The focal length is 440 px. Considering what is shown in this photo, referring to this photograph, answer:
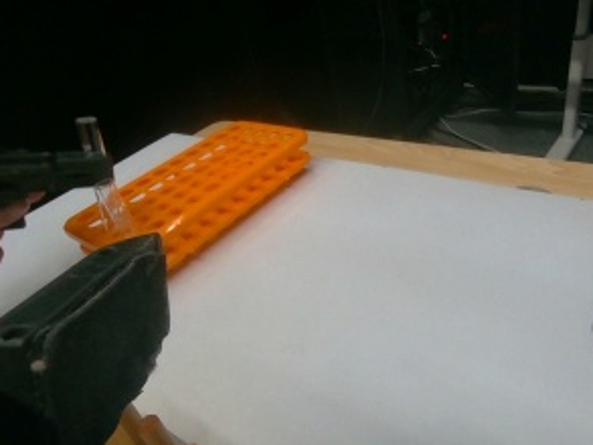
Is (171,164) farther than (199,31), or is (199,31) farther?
(199,31)

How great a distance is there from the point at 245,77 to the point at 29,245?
1258 millimetres

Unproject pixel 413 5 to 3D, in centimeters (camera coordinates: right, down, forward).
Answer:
(49.4, -91.3, 180.9)

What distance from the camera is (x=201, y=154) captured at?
0.511m

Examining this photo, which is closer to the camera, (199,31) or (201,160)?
(201,160)

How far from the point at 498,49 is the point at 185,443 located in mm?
1749

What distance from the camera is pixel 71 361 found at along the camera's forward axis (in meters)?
0.064

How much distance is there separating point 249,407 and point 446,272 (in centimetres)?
17.2

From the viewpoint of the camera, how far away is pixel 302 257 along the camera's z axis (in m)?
0.390

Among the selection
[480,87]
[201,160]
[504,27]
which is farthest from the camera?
[480,87]

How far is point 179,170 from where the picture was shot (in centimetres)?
48.5

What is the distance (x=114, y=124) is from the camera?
1.213 m

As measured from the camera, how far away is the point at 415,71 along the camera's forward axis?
5.700 ft

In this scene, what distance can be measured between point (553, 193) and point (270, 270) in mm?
282

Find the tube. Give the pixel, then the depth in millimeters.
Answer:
(104, 187), 367 millimeters

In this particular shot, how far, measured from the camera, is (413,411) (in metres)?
0.248

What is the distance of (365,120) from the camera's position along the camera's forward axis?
5.490ft

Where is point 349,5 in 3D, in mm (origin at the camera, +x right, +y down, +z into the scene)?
(177, -723, 1452)
